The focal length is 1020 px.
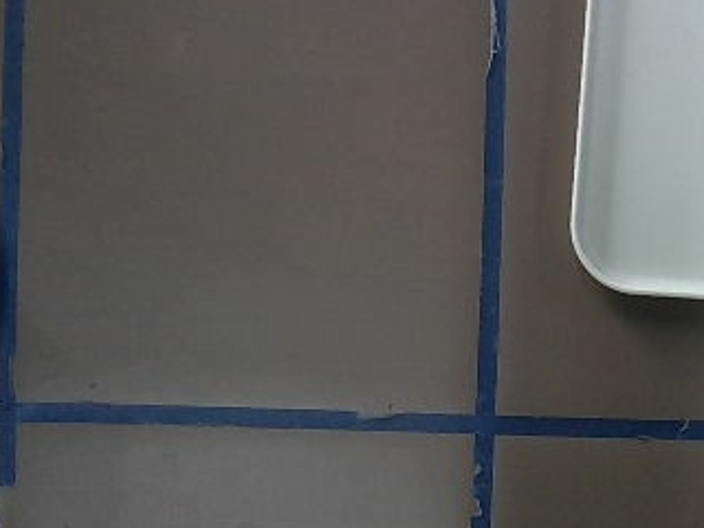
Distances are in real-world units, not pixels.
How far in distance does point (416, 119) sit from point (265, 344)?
0.136 metres

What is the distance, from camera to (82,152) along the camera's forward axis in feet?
1.742

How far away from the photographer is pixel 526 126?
0.510 m

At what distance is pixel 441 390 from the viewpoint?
0.507 m

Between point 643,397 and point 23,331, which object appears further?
point 23,331

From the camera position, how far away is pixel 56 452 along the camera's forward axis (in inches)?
20.61

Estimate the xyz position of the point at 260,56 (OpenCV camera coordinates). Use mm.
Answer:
(-45, -103, 525)

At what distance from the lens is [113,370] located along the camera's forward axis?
523 millimetres

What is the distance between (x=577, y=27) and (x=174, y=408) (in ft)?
0.911

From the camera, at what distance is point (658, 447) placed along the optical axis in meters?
0.495

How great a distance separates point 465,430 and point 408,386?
36 mm

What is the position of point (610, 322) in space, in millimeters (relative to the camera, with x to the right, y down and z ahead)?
(129, 29, 501)

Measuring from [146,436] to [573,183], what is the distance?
24.9cm

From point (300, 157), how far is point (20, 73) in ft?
0.477

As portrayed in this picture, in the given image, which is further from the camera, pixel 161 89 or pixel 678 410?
pixel 161 89

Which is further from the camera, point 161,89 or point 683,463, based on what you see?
point 161,89

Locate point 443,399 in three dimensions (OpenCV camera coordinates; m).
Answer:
(0.046, 0.068, 0.506)

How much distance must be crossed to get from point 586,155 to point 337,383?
0.168 m

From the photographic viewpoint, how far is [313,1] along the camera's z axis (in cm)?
52.4

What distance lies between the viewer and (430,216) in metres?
0.512

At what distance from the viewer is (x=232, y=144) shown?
0.524 m
